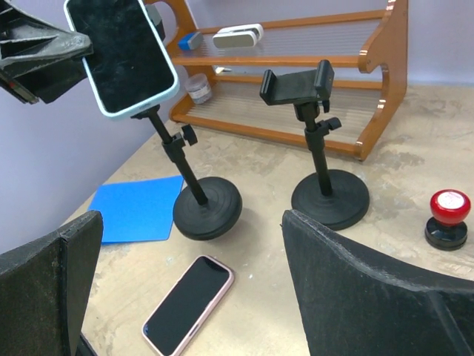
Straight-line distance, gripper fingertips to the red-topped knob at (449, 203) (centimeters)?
33.9 cm
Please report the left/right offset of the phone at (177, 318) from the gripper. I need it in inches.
left by 1.0 in
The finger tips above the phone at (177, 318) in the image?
yes
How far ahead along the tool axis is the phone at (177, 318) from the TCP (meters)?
0.054 m
